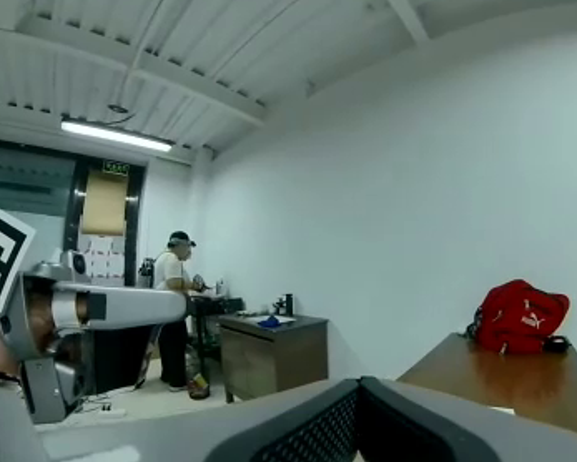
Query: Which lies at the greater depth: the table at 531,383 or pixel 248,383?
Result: Pixel 248,383
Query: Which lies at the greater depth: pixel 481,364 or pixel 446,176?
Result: Pixel 446,176
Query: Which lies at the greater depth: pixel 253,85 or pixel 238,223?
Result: Pixel 238,223
